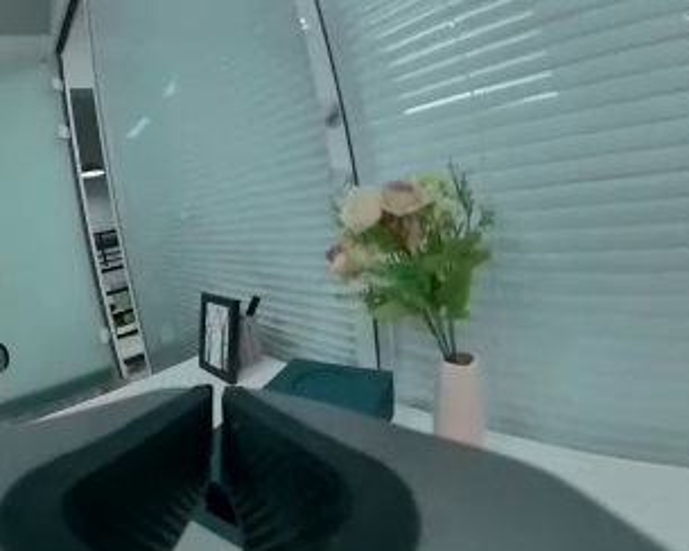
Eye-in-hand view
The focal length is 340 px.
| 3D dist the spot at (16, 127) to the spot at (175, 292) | 180 cm |
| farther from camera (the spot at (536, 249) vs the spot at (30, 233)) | The spot at (30, 233) |
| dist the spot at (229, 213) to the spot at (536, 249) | 56 cm |
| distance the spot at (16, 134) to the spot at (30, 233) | 68 cm |
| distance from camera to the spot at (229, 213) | 69 cm |
